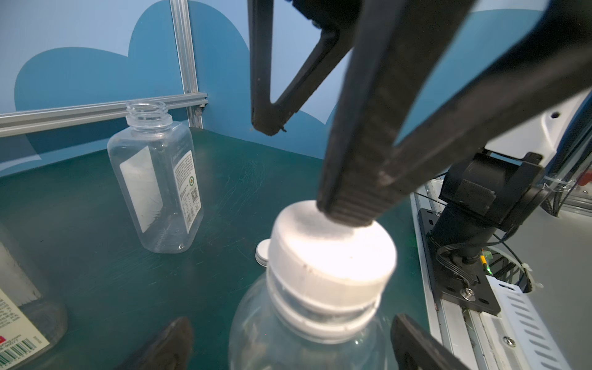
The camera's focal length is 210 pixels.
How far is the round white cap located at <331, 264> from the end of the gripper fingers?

About 0.053 metres straight-line.

